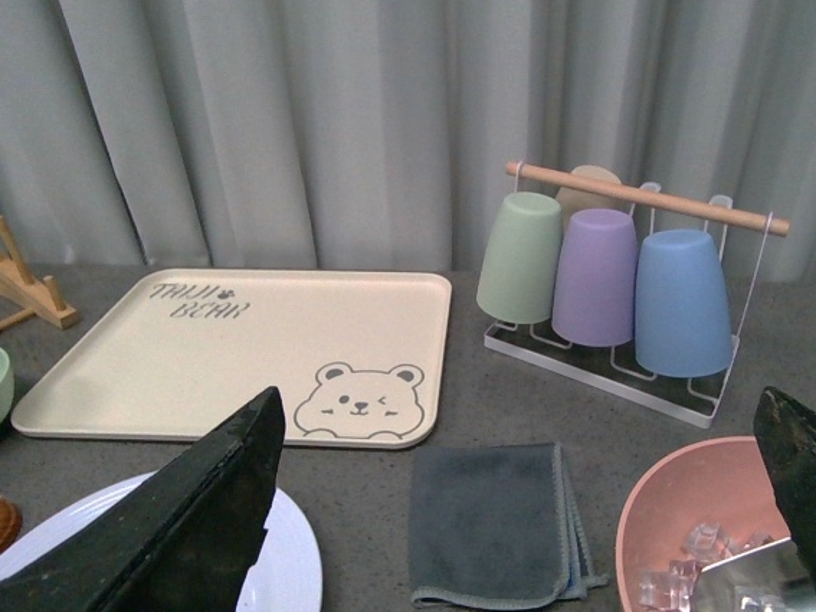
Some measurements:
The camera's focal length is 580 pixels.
Measured at the fingertips, my distance to the pink bowl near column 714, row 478 is 318 mm.
The axial distance from the jaws to the plate near column 285, row 576 is 140 mm.
Viewed through the wrist-mounted camera, the plate near column 285, row 576 is displaced vertically from the gripper's boresight by 278 mm down.
Centering the tool tip on the plate near column 285, row 576 calls for a sideways translation of 120 mm to the left.
